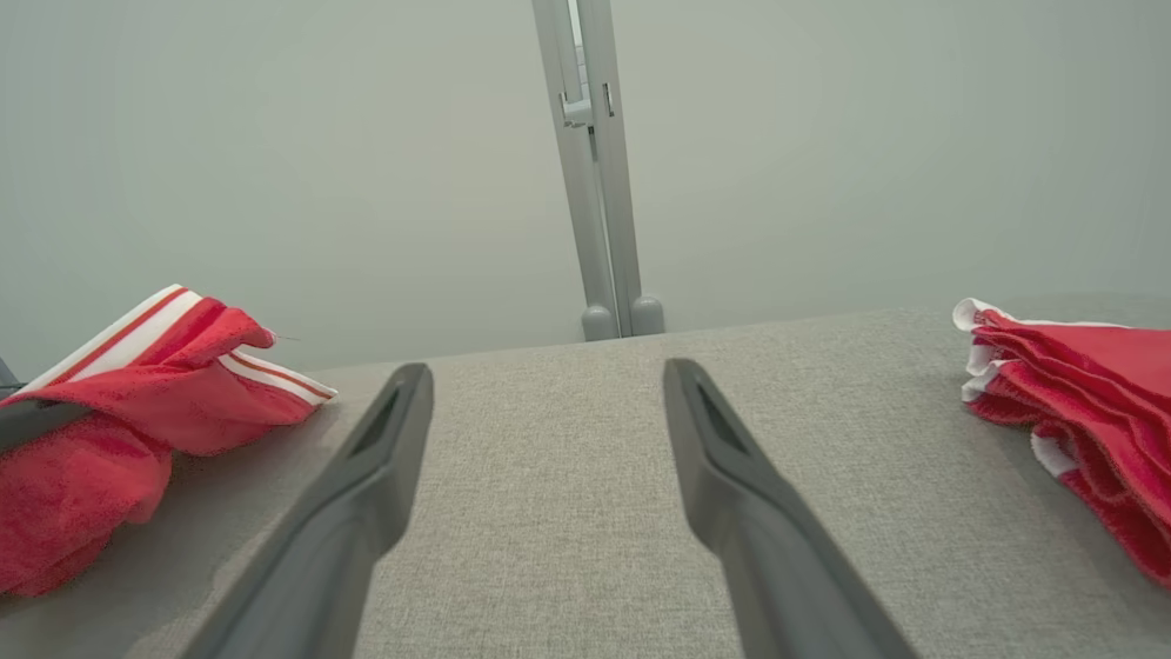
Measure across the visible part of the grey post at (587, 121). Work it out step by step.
Physical size ~ 7.9 cm
Edge pixels: (552, 127), (622, 116)
Size in pixels = sqrt((622 - 552)**2 + (127 - 116)**2) = 71 px
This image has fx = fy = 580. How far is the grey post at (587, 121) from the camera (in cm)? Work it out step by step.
Distance = focal length * physical size / size in pixels = 580 * 7.9 / 71 = 64.5 cm
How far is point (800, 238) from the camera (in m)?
0.687
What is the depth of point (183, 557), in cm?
31.1
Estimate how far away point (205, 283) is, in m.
0.808
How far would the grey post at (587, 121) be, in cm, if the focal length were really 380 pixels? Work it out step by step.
Distance = focal length * physical size / size in pixels = 380 * 7.9 / 71 = 42.3 cm
